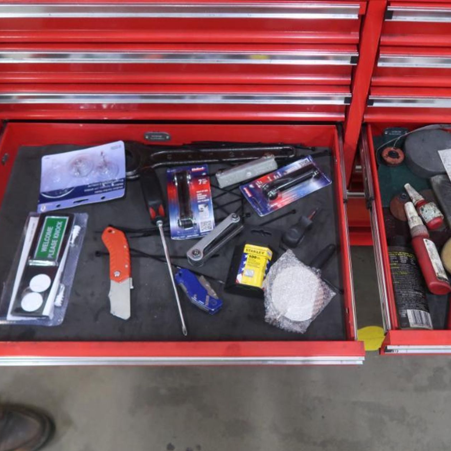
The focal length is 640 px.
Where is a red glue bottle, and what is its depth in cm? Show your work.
Position in the image: (427, 254)
Endpoints: (407, 203), (442, 293)
Size in the image = √((442 - 407)² + (293 - 203)²) = 97 px
True size ≈ 14.5 cm
Distance = focal length × true size / size in the image = 640 × 14.5 / 97 = 95.7 cm
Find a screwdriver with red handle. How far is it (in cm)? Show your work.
Position in the image: (159, 220)
Endpoints: (147, 169), (185, 334)
Size in the image = √((185 - 147)² + (334 - 169)²) = 169 px
True size ≈ 26.1 cm
Distance = focal length × true size / size in the image = 640 × 26.1 / 169 = 98.8 cm
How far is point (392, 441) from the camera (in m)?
1.173
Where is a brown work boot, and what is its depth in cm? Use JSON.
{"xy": [0, 433], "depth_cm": 112.2}
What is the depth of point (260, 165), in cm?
101.9
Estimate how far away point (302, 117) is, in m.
1.019
